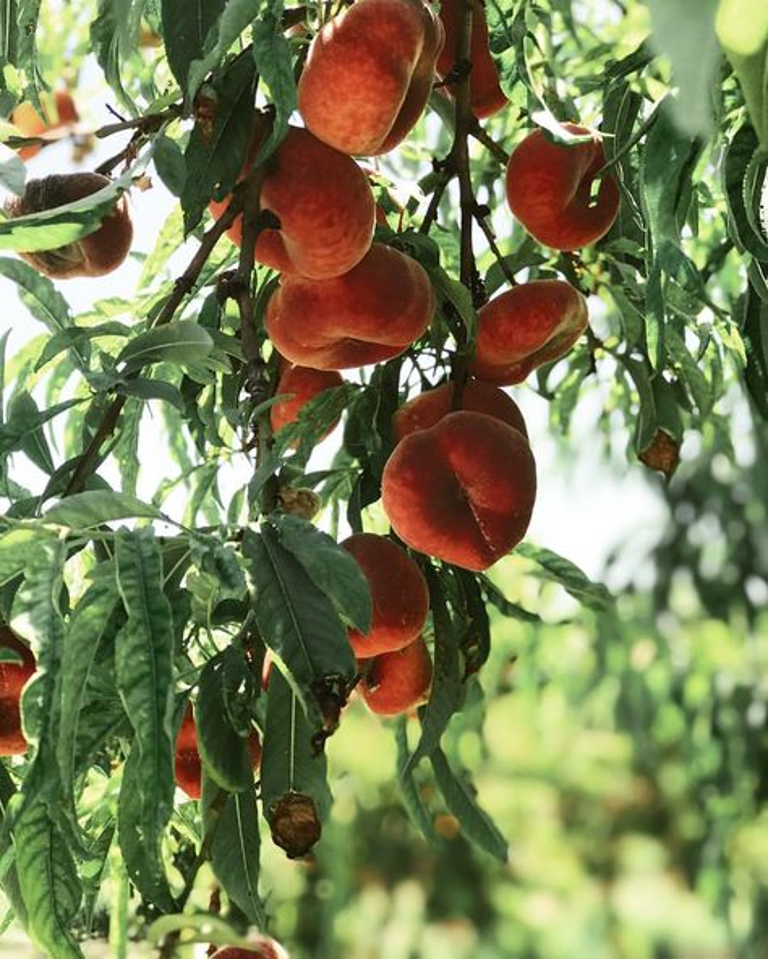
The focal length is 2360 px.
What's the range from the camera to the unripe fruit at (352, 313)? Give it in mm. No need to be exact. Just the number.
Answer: 972
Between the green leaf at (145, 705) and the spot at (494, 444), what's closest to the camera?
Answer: green leaf at (145, 705)
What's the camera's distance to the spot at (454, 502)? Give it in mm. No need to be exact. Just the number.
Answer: 965
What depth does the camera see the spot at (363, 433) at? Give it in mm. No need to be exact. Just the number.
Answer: 1063
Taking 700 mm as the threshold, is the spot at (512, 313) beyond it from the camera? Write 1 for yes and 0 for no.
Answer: 1
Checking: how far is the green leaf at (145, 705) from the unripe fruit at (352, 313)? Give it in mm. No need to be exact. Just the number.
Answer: 256
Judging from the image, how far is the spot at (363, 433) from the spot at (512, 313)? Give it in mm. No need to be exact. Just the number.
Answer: 98
